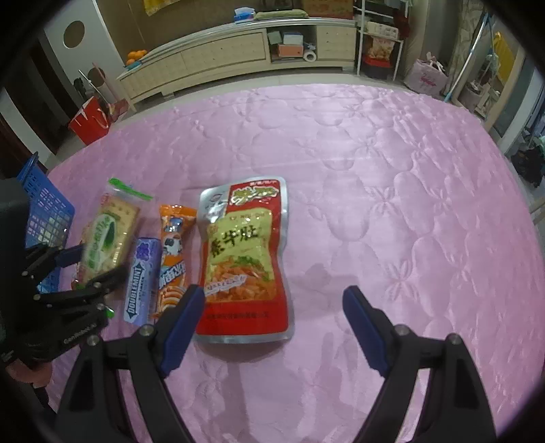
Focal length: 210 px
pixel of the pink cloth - (375, 170)
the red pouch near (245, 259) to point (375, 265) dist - 9.9 centimetres.
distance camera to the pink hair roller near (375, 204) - Pink hair roller not visible.
